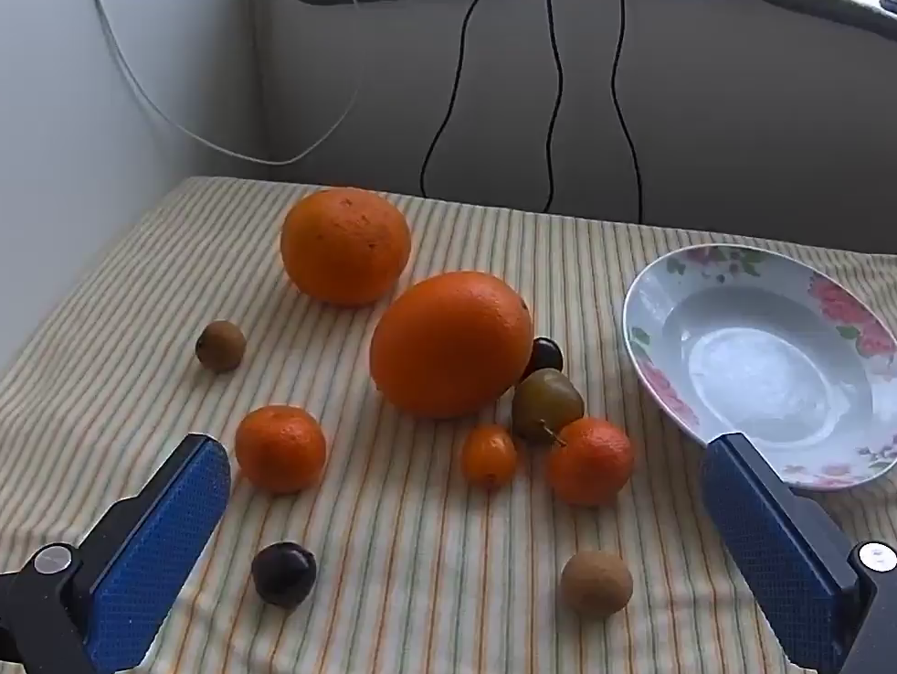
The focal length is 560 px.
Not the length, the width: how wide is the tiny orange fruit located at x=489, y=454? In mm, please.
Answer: about 24 mm
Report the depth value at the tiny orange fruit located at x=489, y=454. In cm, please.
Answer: about 22.6 cm
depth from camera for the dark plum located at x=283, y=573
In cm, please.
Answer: about 17.5 cm
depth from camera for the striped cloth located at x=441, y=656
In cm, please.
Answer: about 17.0 cm
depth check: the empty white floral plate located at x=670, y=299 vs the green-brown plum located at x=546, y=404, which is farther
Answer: the empty white floral plate
